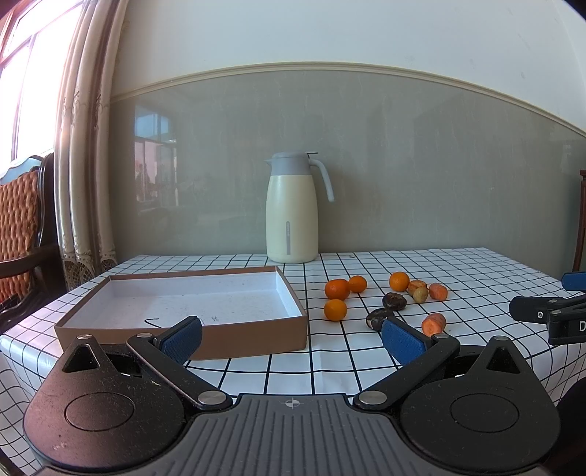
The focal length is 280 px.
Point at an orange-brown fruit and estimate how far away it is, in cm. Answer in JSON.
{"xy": [336, 288], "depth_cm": 44.7}
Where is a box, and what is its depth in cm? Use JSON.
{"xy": [249, 311], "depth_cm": 42.4}
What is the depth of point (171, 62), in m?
0.679
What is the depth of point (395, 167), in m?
0.742
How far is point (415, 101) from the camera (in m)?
0.693
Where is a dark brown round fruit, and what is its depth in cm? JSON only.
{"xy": [393, 301], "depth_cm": 40.9}
